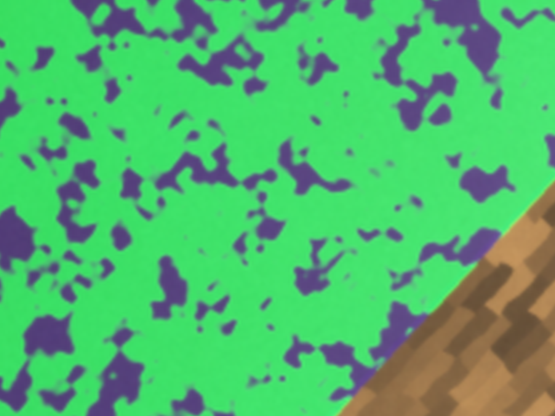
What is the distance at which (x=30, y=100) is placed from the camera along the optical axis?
280 mm

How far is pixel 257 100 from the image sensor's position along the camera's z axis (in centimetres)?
28.6

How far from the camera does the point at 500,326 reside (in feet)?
3.300

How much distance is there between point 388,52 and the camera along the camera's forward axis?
289 mm
